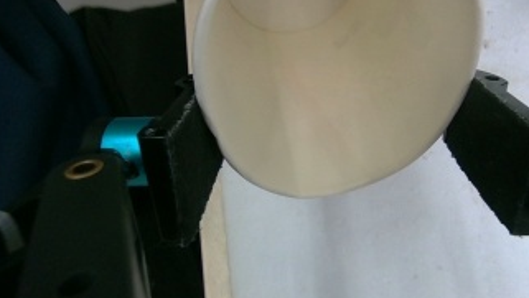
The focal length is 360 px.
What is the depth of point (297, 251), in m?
0.194
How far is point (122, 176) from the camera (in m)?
0.068
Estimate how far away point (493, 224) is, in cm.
19.9
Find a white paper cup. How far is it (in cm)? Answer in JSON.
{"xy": [338, 33], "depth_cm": 13.5}
